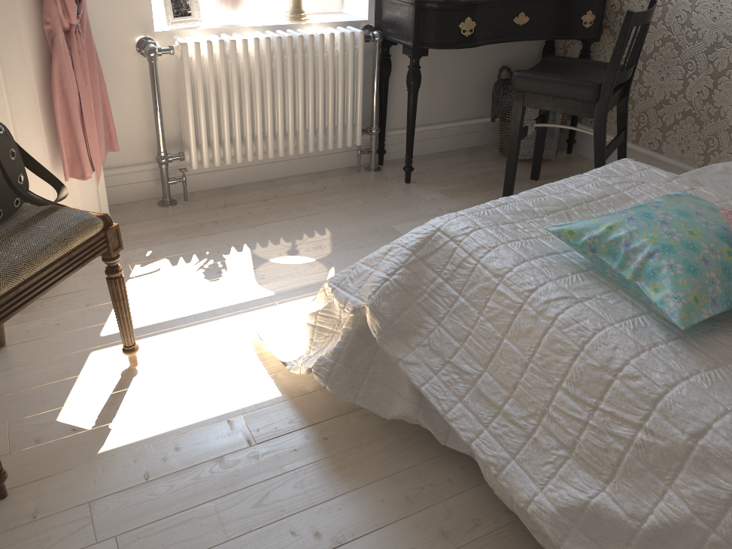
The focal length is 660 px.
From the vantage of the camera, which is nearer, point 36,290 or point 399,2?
point 36,290

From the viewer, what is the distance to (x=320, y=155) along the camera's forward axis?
3.12 metres

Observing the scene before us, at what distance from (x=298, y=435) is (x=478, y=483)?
1.43ft

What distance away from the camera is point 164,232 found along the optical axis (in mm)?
2557

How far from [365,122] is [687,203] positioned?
80.1 inches

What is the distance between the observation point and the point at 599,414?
1.14 m

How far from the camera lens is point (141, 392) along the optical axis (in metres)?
1.76

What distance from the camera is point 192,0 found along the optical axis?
2.61 metres

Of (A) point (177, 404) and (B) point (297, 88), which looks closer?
(A) point (177, 404)

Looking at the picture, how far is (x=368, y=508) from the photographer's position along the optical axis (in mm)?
1464

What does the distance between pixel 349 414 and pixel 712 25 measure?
2.24 meters

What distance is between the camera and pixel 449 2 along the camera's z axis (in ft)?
8.55

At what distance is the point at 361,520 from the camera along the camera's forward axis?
4.72ft

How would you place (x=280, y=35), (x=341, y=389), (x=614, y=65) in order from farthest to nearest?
(x=280, y=35), (x=614, y=65), (x=341, y=389)

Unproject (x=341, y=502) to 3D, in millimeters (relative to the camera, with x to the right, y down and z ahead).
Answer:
(-53, 486, 1475)

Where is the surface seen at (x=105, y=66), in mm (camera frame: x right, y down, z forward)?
(-1005, -801, 2501)

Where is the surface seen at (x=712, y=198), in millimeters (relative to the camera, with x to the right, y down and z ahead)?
(827, -180, 1573)

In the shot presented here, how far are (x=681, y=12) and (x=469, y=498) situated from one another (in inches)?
92.6

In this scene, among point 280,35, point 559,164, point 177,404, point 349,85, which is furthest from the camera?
point 559,164

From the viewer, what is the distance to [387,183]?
10.0 ft

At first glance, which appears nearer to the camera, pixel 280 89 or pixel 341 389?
pixel 341 389

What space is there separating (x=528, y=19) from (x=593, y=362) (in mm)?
2171

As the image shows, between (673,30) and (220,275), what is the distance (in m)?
2.21
